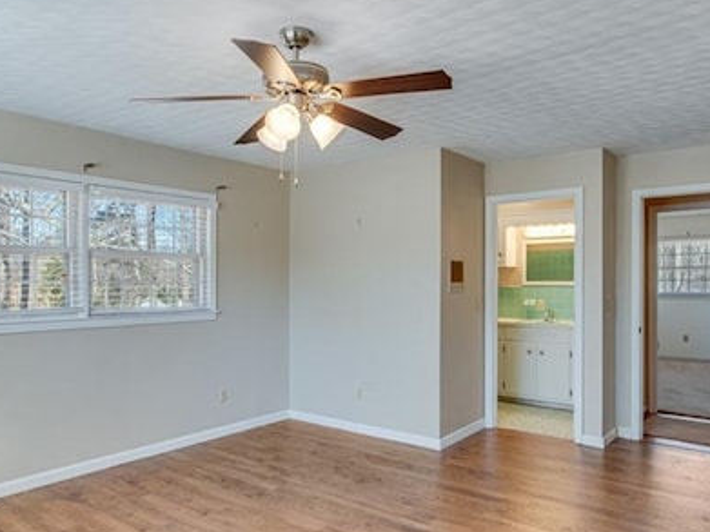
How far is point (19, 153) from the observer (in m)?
3.79

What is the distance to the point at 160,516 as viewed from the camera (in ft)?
10.7

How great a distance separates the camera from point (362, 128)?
2702mm

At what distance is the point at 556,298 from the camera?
6.52m

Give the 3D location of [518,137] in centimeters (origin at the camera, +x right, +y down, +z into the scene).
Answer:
(125, -97, 430)

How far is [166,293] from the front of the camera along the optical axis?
15.3 feet

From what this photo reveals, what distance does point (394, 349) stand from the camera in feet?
16.0

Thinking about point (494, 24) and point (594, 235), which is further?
point (594, 235)

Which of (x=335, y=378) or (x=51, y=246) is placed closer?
(x=51, y=246)

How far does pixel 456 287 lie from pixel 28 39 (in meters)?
3.45

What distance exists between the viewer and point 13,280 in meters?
3.75

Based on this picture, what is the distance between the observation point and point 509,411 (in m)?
5.84

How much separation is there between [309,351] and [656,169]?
11.6 ft

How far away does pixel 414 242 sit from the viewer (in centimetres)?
477

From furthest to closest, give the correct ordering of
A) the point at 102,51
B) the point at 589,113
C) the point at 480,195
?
the point at 480,195 → the point at 589,113 → the point at 102,51

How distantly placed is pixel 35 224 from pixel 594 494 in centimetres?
414

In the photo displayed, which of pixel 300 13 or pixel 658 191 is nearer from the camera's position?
pixel 300 13

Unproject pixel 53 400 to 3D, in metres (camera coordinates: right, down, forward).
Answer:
(-2.09, 0.94, 3.88)

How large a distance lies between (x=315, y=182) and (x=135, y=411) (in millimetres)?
2649

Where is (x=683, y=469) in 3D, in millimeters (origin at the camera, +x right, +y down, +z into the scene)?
(2409, 1493, 3957)

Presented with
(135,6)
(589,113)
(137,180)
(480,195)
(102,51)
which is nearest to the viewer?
(135,6)

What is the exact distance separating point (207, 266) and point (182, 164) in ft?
2.89

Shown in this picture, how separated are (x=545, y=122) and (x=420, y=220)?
129 cm
